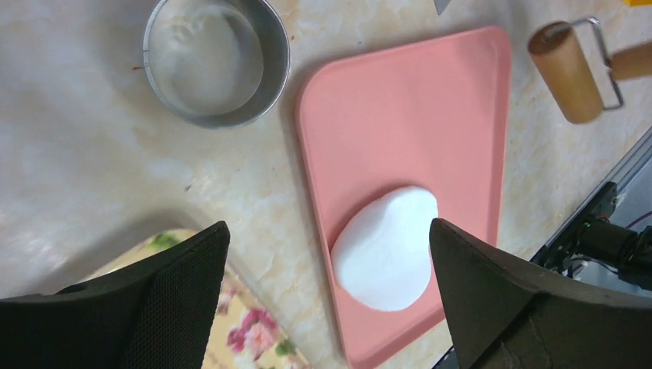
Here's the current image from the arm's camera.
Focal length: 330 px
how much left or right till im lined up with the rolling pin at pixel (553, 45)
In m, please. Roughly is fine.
Right by 0.16 metres

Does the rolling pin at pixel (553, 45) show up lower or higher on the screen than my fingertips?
Higher

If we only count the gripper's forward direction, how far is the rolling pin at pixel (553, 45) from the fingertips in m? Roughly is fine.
0.15 metres

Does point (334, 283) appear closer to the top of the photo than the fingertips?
No

